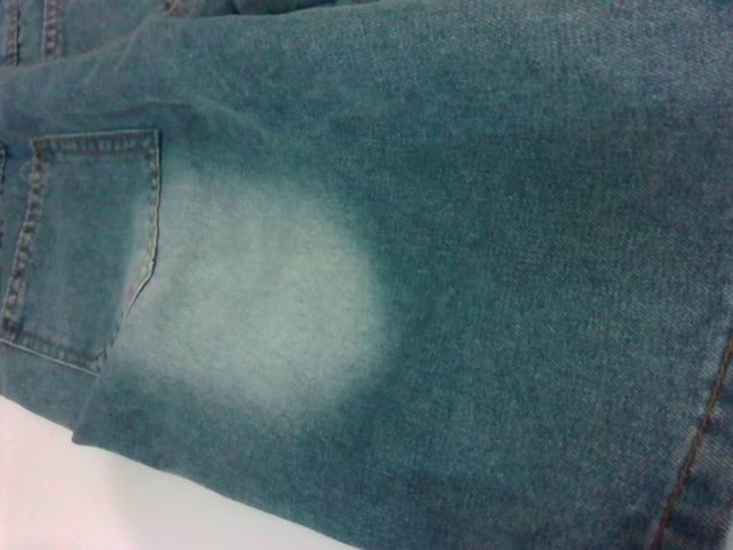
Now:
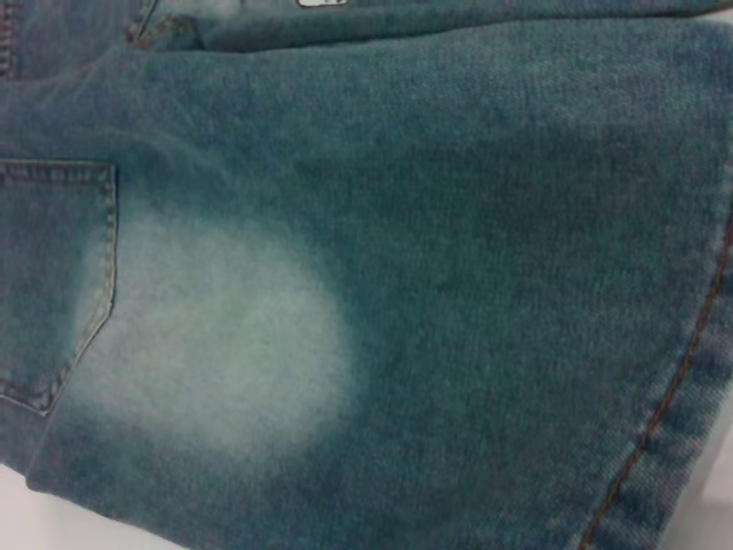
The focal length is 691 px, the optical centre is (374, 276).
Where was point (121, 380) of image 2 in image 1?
[166, 337]
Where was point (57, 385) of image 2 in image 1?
[110, 346]
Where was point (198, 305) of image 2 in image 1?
[237, 264]
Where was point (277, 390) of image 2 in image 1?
[312, 347]
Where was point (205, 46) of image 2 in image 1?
[238, 9]
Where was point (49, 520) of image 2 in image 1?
[101, 470]
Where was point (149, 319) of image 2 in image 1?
[191, 278]
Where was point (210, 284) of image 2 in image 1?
[248, 244]
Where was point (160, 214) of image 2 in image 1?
[201, 176]
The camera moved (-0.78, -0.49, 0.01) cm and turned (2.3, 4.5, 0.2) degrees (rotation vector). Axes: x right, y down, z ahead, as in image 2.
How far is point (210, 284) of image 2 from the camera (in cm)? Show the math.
Match in image 1: (248, 244)
Lens distortion: small
With the camera's turn undone = (248, 244) rotated by (-2.3, -4.5, -0.2) degrees = (191, 272)
Shift in x = 191 - 210 = -19 px
Pixels from centre = 191 - 374 = -183 px
Depth = (focal length × move right - pixels from centre × move ahead) / shift = (691 × (-0.78) - (-183) × 0.01) / (-19) = (-538.98 - (-1.83)) / (-19) = -537.15 / (-19) = 28.3 cm
